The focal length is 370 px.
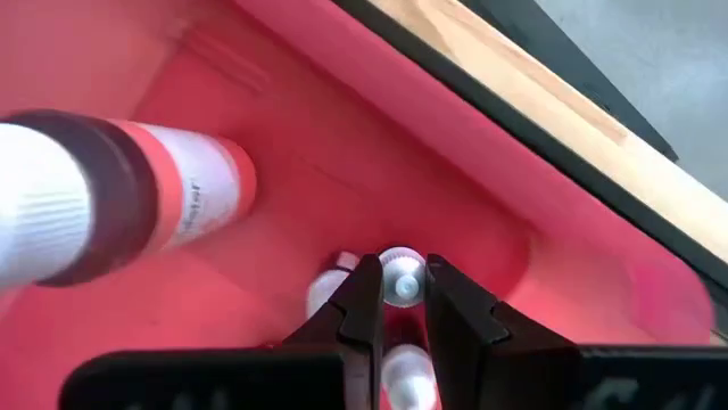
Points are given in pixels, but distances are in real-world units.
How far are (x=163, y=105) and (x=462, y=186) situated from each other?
122mm

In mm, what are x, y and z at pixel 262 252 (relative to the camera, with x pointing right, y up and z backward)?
(-44, -19, -152)

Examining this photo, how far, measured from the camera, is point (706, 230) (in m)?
0.135

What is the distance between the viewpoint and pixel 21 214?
0.053 meters

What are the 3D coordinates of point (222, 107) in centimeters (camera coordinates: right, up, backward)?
(-5.8, 3.9, -14.4)

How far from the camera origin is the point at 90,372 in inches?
1.39

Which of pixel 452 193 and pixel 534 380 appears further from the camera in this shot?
pixel 452 193

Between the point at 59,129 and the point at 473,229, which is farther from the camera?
the point at 473,229

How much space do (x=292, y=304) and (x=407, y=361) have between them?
0.059 metres

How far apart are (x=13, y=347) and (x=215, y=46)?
0.156 meters

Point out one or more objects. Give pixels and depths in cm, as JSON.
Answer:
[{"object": "tiny white-capped bottle", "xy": [400, 277], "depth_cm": 10.6}]

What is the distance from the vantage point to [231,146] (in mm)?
134

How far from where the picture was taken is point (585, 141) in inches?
5.26

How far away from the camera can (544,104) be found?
0.430 feet

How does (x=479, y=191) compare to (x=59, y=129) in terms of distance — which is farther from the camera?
(x=479, y=191)

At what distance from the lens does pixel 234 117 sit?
5.69 inches

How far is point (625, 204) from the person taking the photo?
9.3 centimetres
